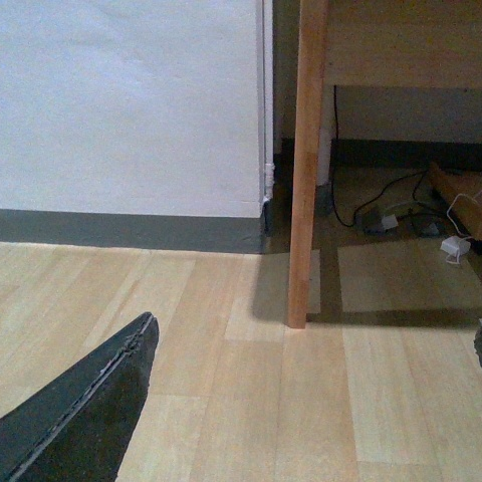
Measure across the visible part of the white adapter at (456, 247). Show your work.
Real span ~ 6.6 cm
Edges: (443, 242), (466, 252)
Span in the image = sqrt((466 - 443)**2 + (252 - 242)**2) = 25 px
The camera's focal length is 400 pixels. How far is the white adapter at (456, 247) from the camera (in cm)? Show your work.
Distance = focal length * real span / span in the image = 400 * 6.6 / 25 = 105.6 cm
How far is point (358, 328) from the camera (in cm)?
86.3
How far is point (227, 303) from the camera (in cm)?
92.0
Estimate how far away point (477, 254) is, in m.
1.127
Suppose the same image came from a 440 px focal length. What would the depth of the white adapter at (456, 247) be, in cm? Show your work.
Distance = focal length * real span / span in the image = 440 * 6.6 / 25 = 116.2 cm
